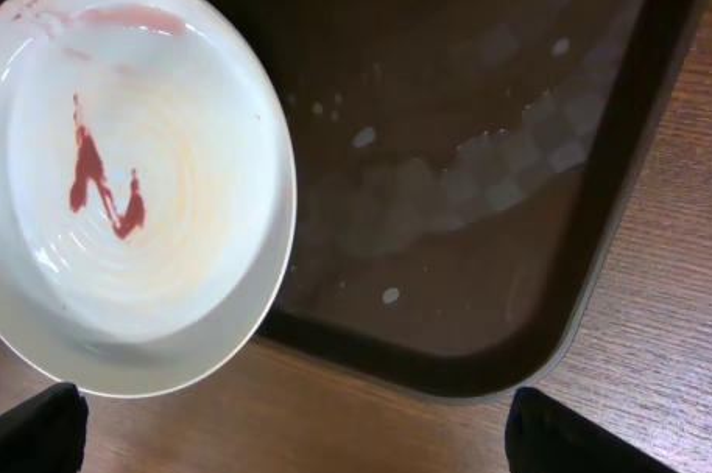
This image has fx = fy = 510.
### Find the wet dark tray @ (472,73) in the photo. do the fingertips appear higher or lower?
lower

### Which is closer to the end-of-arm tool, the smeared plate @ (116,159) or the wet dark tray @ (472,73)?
the wet dark tray

